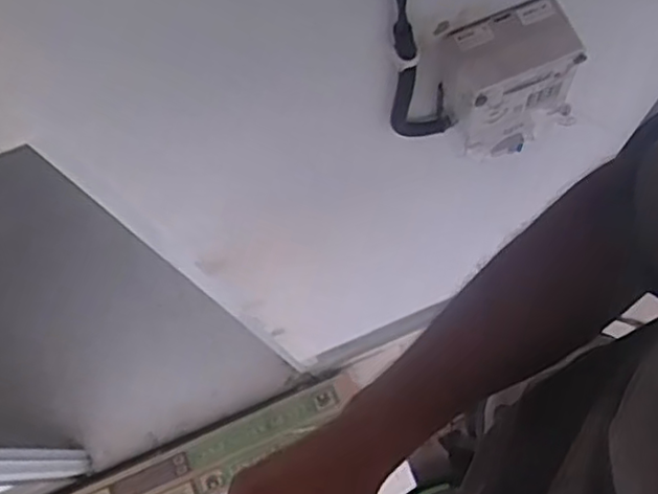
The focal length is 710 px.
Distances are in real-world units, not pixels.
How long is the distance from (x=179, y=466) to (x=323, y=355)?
0.680 m

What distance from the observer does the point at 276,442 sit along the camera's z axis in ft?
8.063

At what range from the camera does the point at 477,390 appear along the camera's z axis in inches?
17.09

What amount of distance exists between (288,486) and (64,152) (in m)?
0.448

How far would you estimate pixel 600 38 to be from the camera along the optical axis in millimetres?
909

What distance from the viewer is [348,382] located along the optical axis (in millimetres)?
2604

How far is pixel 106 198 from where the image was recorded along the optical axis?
0.827 metres

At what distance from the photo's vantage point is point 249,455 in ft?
8.127

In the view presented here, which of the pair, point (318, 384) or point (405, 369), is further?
point (318, 384)

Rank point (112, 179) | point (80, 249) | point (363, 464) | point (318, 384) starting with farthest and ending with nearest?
point (318, 384)
point (80, 249)
point (112, 179)
point (363, 464)

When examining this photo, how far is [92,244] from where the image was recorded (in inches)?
91.51

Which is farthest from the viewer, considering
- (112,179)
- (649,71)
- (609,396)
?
(649,71)

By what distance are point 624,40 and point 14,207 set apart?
1.863 m

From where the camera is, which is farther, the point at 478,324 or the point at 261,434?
the point at 261,434

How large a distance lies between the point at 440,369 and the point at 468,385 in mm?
19

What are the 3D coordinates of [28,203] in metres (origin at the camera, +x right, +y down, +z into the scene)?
(-0.887, -0.131, 2.226)

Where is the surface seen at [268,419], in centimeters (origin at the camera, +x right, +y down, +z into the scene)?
(-20.5, 59.6, 250.4)

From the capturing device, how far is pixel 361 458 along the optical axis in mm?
418

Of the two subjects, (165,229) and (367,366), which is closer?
(165,229)

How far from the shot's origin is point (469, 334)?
1.446 feet

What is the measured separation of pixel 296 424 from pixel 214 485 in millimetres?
334

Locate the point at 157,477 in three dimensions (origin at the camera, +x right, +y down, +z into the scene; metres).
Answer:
(-0.574, 0.782, 2.500)

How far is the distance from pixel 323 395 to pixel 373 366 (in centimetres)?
21.9
